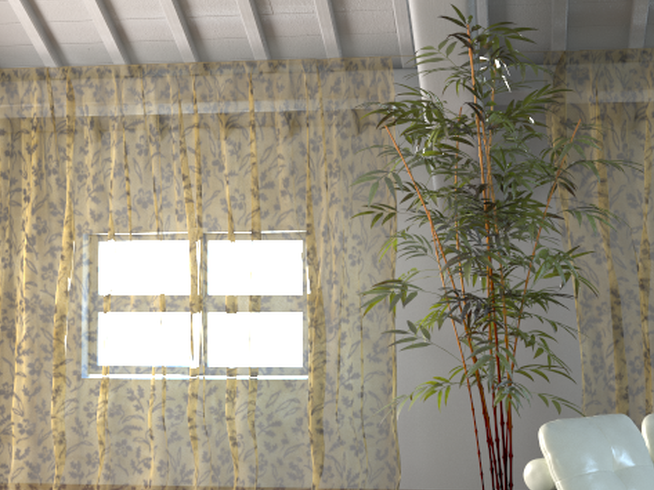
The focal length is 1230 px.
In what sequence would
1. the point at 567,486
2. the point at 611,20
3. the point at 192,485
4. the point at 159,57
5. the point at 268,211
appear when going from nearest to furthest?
1. the point at 567,486
2. the point at 611,20
3. the point at 159,57
4. the point at 192,485
5. the point at 268,211

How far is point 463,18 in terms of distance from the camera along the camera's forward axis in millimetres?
5305

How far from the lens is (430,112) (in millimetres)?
5882

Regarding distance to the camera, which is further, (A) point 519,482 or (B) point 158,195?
(B) point 158,195

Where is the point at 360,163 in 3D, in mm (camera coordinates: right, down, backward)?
(387, -951, -14229)

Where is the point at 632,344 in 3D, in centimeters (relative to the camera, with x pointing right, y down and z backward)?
(311, 101, -1248)

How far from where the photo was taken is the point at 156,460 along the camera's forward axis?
14677 mm

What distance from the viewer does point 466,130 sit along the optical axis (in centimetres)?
548

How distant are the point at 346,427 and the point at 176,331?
2.73m

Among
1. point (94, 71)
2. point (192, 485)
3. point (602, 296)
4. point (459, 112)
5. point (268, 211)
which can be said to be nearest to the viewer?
point (459, 112)

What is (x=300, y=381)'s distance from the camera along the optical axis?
45.8ft

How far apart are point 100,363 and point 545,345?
1066 cm

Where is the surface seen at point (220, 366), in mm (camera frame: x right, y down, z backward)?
(-1274, 1453, -14804)

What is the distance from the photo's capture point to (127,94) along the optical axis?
50.5ft

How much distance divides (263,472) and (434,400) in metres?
6.94

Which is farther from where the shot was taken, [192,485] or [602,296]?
[192,485]

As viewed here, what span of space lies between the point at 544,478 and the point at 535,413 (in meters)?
3.14

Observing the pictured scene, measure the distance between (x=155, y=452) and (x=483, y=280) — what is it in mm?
9289

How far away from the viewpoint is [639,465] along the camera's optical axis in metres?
4.51

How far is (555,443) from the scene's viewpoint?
4.42 m

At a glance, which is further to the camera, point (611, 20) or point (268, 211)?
point (268, 211)

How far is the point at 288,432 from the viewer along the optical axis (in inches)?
562

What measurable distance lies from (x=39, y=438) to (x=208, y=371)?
8.47 ft
